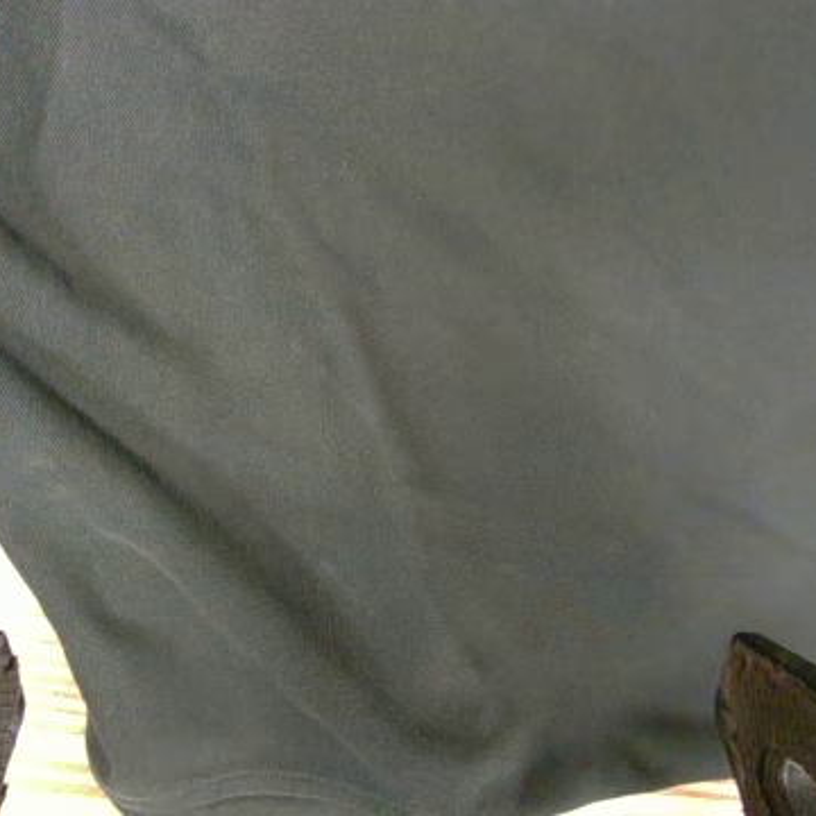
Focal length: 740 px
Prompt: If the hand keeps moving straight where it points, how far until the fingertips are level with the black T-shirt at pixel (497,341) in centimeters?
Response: 15.6 cm.

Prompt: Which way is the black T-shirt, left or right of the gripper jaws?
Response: Right.

